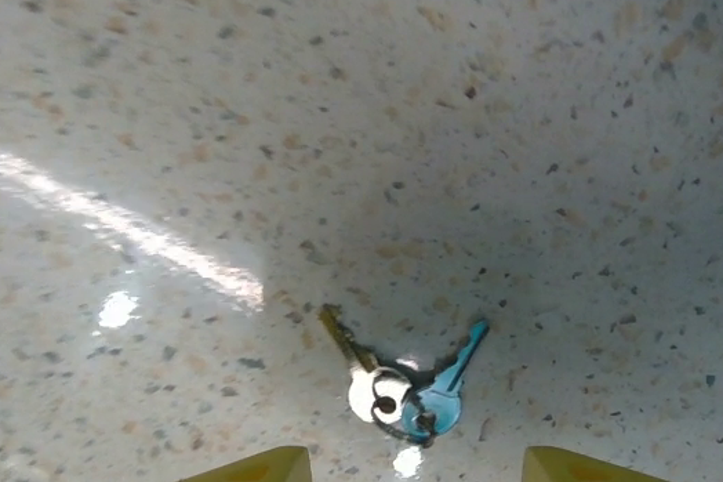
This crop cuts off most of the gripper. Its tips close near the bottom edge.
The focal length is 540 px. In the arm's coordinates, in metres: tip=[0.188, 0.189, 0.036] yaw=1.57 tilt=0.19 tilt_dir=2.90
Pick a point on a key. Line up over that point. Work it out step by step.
Key: at (400, 384)
Going straight down, the gripper lands at: (410, 394)
Error right in the image ≈ -0.002 m
Error up in the image ≈ 0.003 m
Image right, in the arm's axes = (cos(yaw), sin(yaw)) = (cos(1.57), sin(1.57)) = (0.001, 1.000)
Image up, in the arm's axes = (-sin(yaw), cos(yaw)) = (-1.000, 0.001)
Move = error right × image right + error up × image up = -0.002 × (0.001, 1.000) + 0.003 × (-1.000, 0.001) = (-0.003, -0.002) m
Target = tip + move = (0.188, 0.189) + (-0.003, -0.002) = (0.185, 0.187) m
Distance to move = √((-0.003)² + (-0.002)²) = 0.004 m
Lined up before moving (within 0.02 m)? 0.004 < 0.02, so yes
